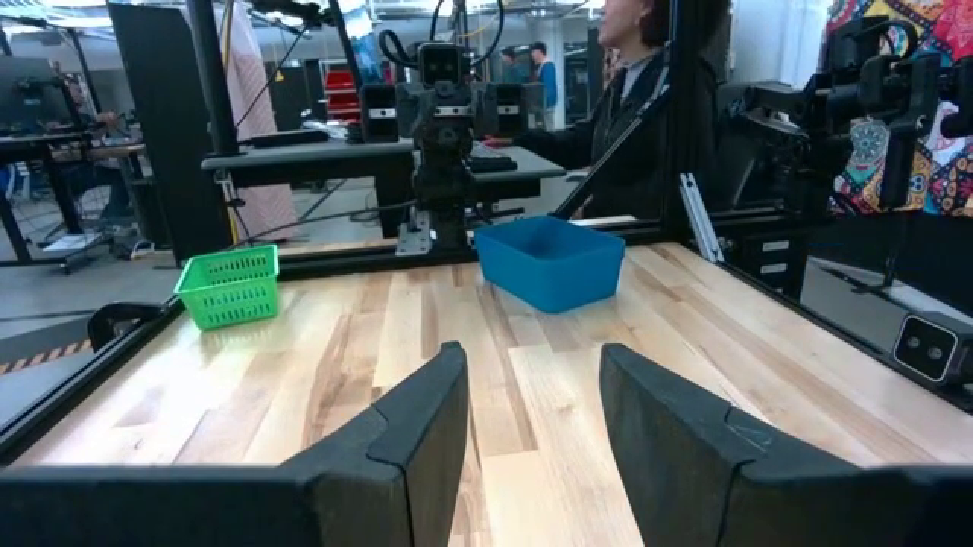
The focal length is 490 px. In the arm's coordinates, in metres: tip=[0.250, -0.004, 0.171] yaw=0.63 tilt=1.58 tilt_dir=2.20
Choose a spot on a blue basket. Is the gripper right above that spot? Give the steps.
Blue basket: pixel (541, 263)
Where the gripper would land: below the image
Gap right in the image: about 0.038 m
Gap up in the image: about 0.418 m
Image right, in the arm's axes = (cos(yaw), sin(yaw)) = (cos(0.63), sin(0.63)) = (0.808, 0.589)
Image up, in the arm's axes = (-sin(yaw), cos(yaw)) = (-0.589, 0.808)
Move = gap right * image right + gap up * image up = 0.038 * (0.808, 0.589) + 0.418 * (-0.589, 0.808) = (-0.215, 0.360) m
Goal = tip + move = (0.250, -0.004) + (-0.215, 0.360) = (0.035, 0.356) m
Length of the move = sqrt((-0.215)^2 + 0.360^2) = 0.419 m
Lined up (within 0.02 m)? 0.419 >= 0.02, so no
